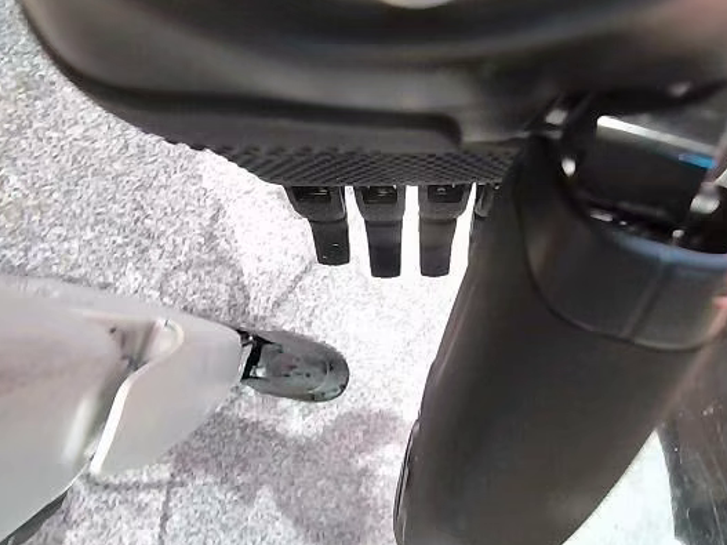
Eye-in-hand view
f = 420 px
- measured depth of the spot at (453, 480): 6.7cm
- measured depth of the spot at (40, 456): 12.4cm
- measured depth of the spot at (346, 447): 48.0cm
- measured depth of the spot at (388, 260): 18.5cm
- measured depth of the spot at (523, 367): 5.1cm
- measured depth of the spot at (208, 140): 6.7cm
